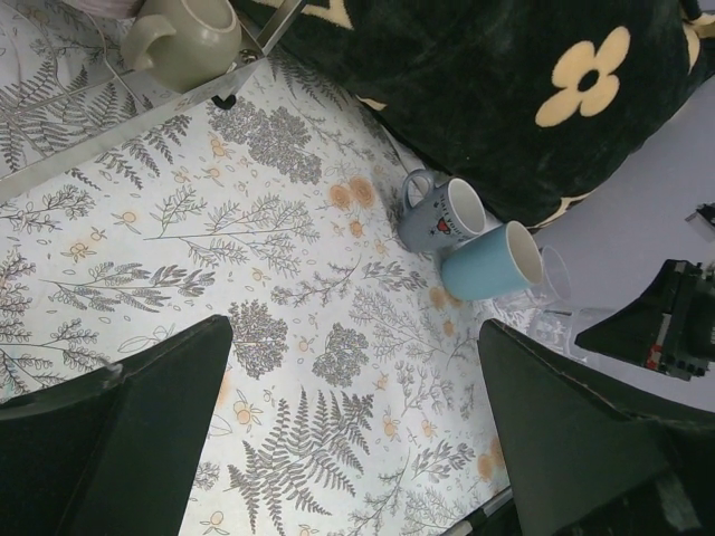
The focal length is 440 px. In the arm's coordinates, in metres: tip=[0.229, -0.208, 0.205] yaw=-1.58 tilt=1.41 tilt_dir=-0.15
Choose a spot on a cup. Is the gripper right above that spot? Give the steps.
Cup: pixel (184, 39)
Spot straight below the gripper: (143, 405)
Gap right in the picture ≈ -0.056 m, ignoring height (the point only appears right of the landing spot because of the viewpoint)
Gap up in the picture ≈ 0.207 m
Picture right, in the arm's axes = (cos(yaw), sin(yaw)) = (cos(-1.58), sin(-1.58)) = (-0.009, -1.000)
Picture up, in the arm's axes = (-sin(yaw), cos(yaw)) = (1.000, -0.009)
Move = gap right × picture right + gap up × picture up = -0.056 × (-0.009, -1.000) + 0.207 × (1.000, -0.009) = (0.208, 0.054) m
New position = tip + move = (0.229, -0.208) + (0.208, 0.054) = (0.437, -0.154) m
Distance to move = √(0.208² + 0.054²) = 0.215 m
Lined up (within 0.02 m)? 0.215 ≥ 0.02, so no
